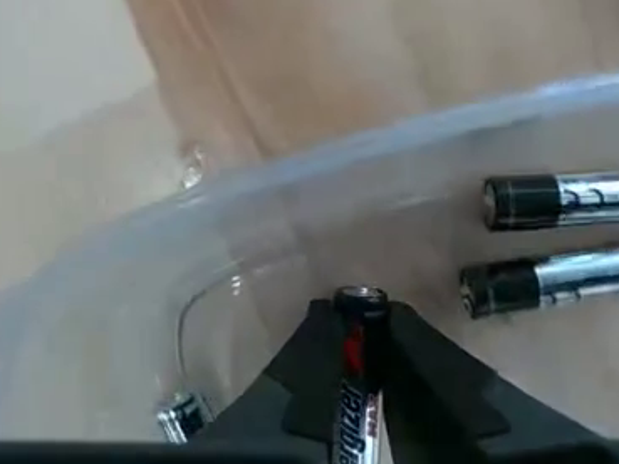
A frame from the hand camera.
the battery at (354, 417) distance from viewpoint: 10.7 centimetres
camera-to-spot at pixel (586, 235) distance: 10.5 centimetres
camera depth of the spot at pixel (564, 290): 10.3 centimetres
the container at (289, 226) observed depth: 11.1 centimetres
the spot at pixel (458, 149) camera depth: 10.5 centimetres
